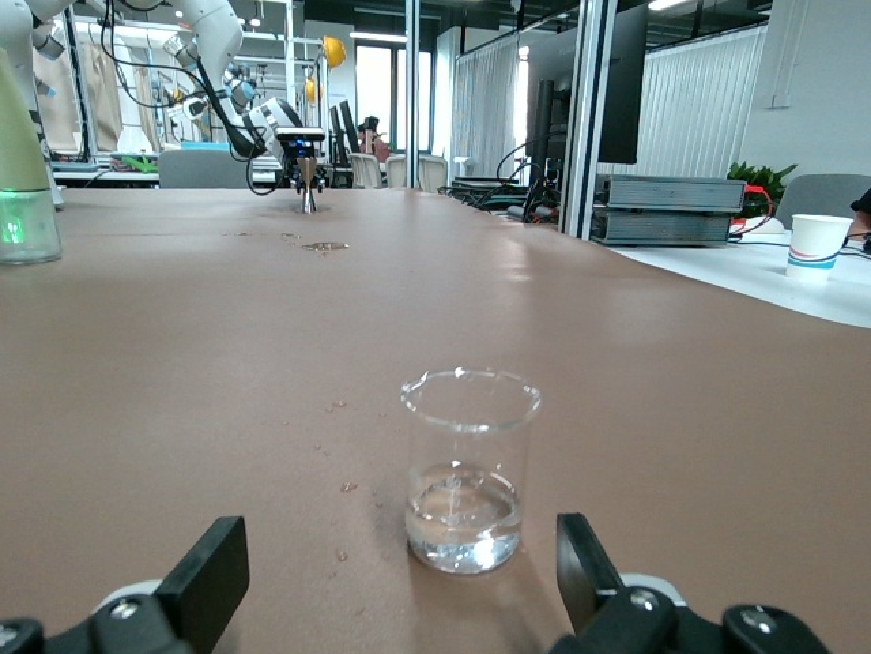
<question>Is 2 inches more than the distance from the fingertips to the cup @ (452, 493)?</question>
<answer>yes</answer>
